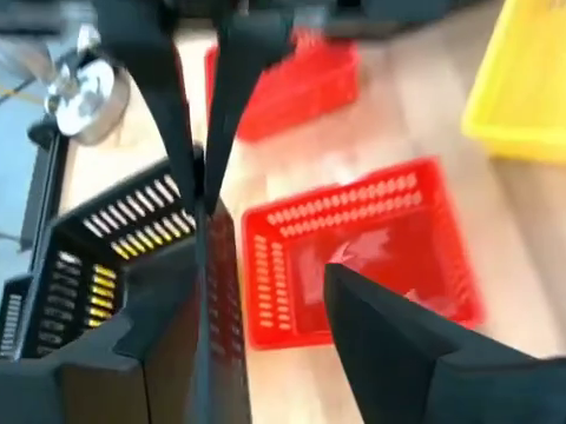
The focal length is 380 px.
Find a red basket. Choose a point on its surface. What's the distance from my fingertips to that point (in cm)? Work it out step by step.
Where the fingertips would meet: at (268, 281), depth ≈ 11.0 cm
Red basket: at (373, 224), depth ≈ 31.0 cm
Ahead = object depth − fingertip depth = 31.0 − 11.0 = 20.0 cm
Right of the fingertips ≈ 10.4 cm
Down from the fingertips ≈ -1.2 cm
Total distance = √(ahead² + right² + down²) = √(20.0² + 10.4² + (-1.2)²) = 22.6 cm
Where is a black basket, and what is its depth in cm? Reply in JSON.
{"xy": [15, 286], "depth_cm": 47.8}
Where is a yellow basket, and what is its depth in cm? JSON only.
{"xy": [534, 116], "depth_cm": 27.7}
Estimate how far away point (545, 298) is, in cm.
24.0
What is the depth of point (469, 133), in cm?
24.8
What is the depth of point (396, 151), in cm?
32.5
